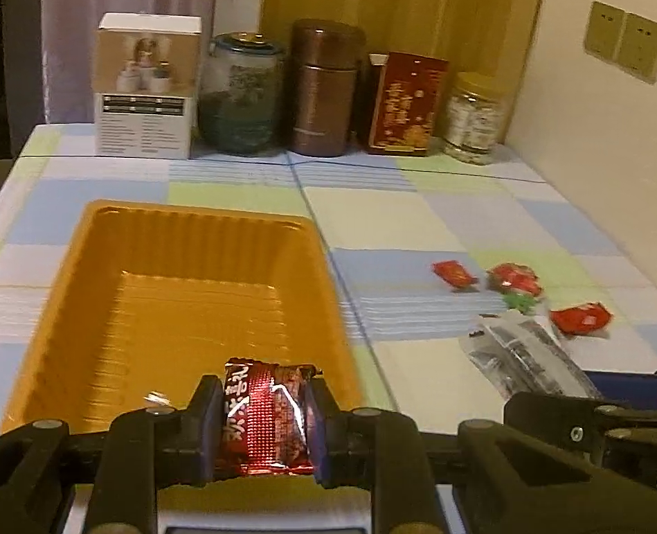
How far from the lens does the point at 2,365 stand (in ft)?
1.128

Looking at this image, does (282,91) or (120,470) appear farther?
(282,91)

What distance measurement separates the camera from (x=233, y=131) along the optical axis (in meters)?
0.707

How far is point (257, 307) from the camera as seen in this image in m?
0.470

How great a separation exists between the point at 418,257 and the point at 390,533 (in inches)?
21.19

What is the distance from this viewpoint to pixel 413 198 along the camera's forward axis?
71.4 centimetres

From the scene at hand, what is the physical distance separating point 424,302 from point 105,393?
31.8 centimetres

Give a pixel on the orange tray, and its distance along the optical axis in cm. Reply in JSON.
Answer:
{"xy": [72, 276], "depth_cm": 35.2}

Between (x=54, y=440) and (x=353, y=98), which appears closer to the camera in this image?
(x=54, y=440)

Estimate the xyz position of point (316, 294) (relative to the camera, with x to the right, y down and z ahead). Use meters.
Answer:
(-0.010, 0.021, 0.414)

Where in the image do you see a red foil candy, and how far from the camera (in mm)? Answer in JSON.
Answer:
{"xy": [264, 422], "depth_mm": 143}

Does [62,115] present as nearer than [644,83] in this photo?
No

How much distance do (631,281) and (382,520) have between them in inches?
27.92

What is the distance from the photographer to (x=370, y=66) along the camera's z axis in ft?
2.508

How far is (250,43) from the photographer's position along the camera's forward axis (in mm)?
666

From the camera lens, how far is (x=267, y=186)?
0.668 metres

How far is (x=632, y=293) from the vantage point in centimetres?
61.5

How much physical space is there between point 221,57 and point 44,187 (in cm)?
29.6

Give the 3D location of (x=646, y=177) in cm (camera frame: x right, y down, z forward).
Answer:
(47.5, -12.8, 65.4)
